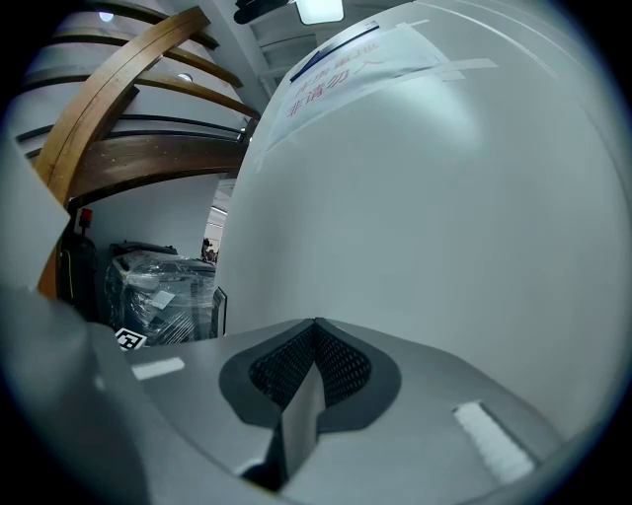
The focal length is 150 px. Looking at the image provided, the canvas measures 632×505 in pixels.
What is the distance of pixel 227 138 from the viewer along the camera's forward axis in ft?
6.61

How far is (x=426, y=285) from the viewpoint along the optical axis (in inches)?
2.55

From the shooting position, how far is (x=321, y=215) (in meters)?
0.12

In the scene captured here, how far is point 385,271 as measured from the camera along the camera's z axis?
8.1 cm

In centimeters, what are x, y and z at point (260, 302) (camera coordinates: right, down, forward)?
(-6.6, 6.1, 16.3)

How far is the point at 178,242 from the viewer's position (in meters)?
1.61

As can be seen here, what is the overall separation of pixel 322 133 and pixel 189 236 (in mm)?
2479

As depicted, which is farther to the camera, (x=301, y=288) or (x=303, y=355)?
(x=301, y=288)

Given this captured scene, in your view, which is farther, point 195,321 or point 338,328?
point 195,321

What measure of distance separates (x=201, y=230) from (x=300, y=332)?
2632 mm

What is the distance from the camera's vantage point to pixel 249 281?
189 millimetres

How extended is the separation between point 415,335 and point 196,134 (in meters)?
2.85

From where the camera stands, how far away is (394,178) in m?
0.08

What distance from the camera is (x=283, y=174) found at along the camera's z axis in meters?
0.18

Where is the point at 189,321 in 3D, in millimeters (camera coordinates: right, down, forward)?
(-773, 428, 690)

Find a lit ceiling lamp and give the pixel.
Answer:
(319, 7)

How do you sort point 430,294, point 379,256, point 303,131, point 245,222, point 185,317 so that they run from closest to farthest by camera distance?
point 430,294
point 379,256
point 303,131
point 245,222
point 185,317

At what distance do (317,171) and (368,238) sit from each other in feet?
0.29
